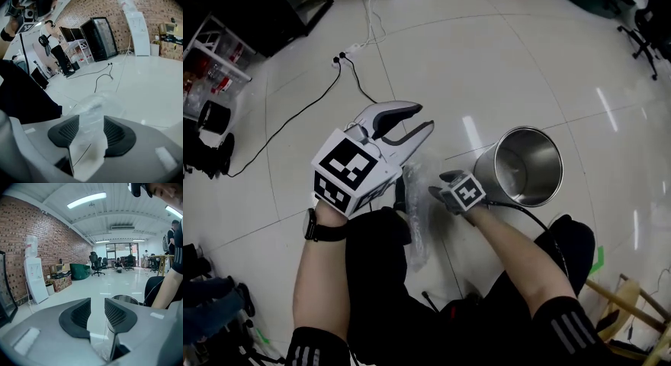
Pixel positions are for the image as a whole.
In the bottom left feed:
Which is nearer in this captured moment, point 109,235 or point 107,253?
point 109,235

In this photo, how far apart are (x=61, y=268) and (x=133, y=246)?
238.10 inches

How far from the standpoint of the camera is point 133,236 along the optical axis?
9.961 feet

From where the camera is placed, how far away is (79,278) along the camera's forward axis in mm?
2150

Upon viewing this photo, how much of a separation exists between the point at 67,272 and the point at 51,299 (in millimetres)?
888

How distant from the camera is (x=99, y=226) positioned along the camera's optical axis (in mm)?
2331

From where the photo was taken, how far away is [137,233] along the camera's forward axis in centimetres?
231.5

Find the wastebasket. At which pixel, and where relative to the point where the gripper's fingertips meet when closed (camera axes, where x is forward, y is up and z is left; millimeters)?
(125, 298), offset (332, -189, -300)

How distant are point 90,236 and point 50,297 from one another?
156.20 inches

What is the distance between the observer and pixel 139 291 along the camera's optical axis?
0.863 meters

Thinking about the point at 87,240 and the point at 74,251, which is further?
the point at 87,240

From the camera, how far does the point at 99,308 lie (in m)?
0.700

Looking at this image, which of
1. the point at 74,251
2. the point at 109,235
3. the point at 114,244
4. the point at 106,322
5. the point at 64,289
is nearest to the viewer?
the point at 106,322

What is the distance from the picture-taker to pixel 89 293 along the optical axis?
1136 millimetres

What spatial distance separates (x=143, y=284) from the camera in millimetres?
1073

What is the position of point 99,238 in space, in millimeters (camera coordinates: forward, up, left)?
(3992, 2997, -627)

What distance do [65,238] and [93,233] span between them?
79.83 inches

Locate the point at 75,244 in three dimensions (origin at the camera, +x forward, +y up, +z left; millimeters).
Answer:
(2569, 1589, 839)
